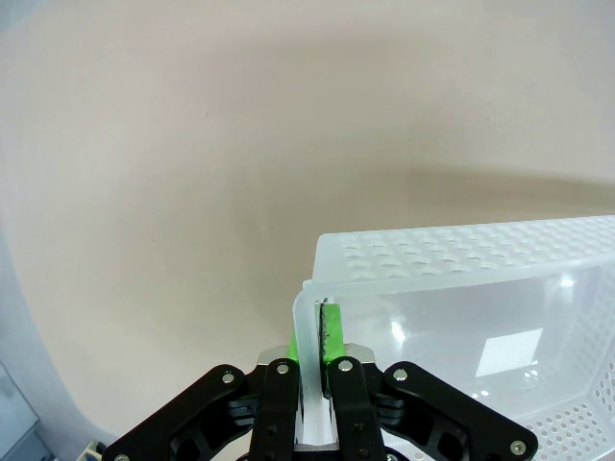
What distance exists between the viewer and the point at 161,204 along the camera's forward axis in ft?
0.845

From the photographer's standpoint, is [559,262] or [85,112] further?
[85,112]

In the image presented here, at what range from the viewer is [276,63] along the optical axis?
0.669 feet

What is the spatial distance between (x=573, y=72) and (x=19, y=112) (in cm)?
49.0

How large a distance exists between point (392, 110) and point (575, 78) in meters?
0.132

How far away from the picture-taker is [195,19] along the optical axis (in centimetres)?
20.2

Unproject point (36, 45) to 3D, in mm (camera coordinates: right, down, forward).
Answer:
(-268, -189, 231)

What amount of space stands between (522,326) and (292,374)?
0.609 feet

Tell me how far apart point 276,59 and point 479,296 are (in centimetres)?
19.8

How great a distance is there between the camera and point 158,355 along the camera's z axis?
1.062 feet

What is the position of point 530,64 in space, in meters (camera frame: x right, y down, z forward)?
(0.141, -0.107, 0.168)

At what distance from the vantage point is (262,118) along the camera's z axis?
21.8 cm

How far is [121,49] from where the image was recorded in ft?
0.720

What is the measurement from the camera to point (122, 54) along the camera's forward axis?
8.68 inches

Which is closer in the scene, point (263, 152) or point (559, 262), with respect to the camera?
point (559, 262)

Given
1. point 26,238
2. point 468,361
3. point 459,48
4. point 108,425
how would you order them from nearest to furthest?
1. point 459,48
2. point 468,361
3. point 26,238
4. point 108,425

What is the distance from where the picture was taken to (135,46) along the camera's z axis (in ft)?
0.710

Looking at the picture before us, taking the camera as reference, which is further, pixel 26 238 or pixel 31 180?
pixel 26 238

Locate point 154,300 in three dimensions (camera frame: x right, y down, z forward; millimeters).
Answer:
(-140, 60, 296)

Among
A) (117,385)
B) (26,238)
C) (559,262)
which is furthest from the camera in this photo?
(117,385)

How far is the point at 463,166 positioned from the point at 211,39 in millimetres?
187

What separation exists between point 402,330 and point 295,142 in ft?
0.443

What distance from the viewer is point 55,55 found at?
23.1cm
